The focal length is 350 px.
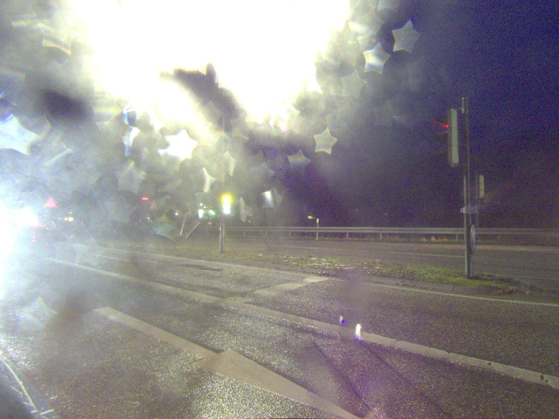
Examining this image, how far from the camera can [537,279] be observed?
6.95 m

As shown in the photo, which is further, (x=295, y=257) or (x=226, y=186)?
(x=226, y=186)

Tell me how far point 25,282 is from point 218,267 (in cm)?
436

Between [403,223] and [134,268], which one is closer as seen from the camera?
[134,268]

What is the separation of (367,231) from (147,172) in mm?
21756

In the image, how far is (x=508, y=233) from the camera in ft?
56.6

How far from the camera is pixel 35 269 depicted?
33.2 ft

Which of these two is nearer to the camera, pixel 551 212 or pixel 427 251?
pixel 427 251

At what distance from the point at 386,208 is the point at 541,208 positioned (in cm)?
1073

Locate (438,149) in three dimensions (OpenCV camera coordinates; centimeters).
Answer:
(337, -122, 719)

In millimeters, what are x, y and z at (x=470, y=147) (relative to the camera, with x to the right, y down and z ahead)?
(3894, -1227, 6933)

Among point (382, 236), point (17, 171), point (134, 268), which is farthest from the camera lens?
point (17, 171)

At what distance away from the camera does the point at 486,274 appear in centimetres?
700

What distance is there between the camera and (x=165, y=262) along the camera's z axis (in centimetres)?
1135

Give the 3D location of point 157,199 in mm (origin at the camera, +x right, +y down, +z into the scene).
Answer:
(-11282, -916, 32960)

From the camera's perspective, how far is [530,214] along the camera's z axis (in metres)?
22.0

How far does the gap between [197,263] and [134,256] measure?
364cm

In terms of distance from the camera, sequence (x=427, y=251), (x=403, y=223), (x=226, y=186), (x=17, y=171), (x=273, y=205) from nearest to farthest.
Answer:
(x=226, y=186)
(x=427, y=251)
(x=403, y=223)
(x=17, y=171)
(x=273, y=205)

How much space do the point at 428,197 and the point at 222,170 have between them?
1723cm

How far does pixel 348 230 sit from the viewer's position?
67.1 feet

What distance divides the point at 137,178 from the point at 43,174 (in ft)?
24.4

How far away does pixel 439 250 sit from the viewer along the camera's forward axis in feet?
43.0

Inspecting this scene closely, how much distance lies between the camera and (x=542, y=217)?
66.1ft
